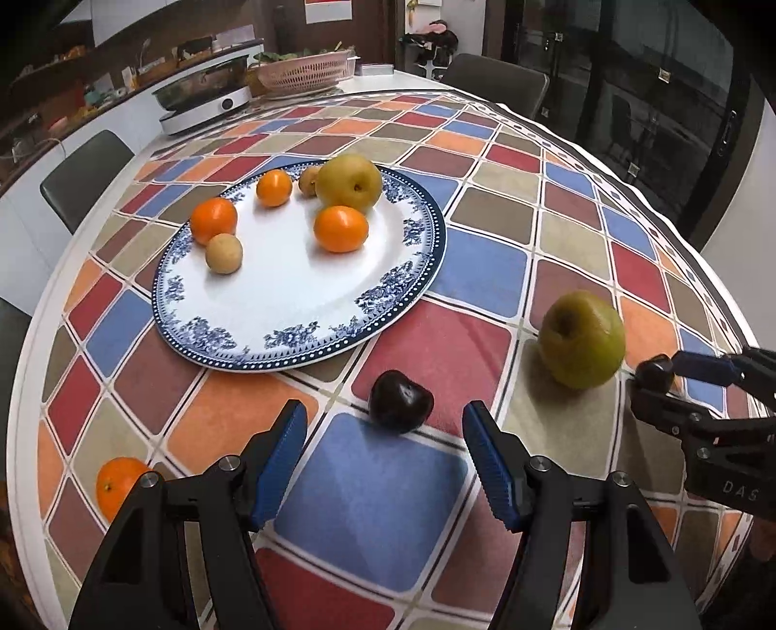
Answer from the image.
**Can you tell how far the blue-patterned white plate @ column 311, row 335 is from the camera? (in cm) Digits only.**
14.6

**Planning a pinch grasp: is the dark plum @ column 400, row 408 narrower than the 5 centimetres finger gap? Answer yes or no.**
Yes

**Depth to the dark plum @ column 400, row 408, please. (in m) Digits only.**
0.117

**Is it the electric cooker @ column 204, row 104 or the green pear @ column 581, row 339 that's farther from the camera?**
electric cooker

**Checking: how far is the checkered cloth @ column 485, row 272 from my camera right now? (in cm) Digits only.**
18.4

